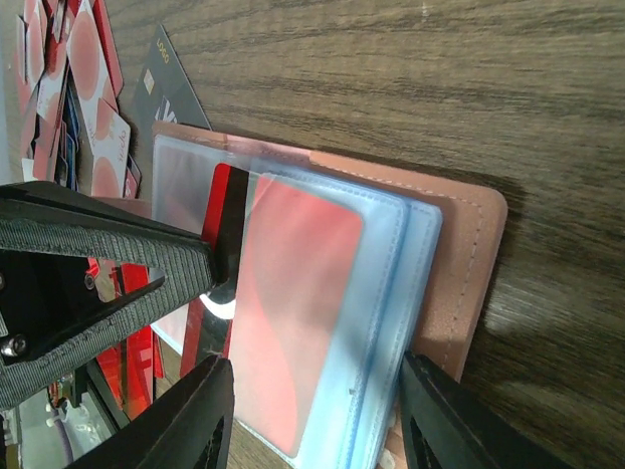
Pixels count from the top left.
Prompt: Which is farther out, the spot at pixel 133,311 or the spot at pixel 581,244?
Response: the spot at pixel 133,311

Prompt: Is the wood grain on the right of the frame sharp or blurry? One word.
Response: Sharp

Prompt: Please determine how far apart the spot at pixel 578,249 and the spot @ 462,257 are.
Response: approx. 0.021 meters

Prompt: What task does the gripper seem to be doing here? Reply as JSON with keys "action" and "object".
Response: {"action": "handling cards at a card holder", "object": "card"}

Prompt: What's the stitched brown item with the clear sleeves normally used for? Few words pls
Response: holding cards

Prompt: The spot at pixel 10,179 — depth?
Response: approx. 0.592 meters

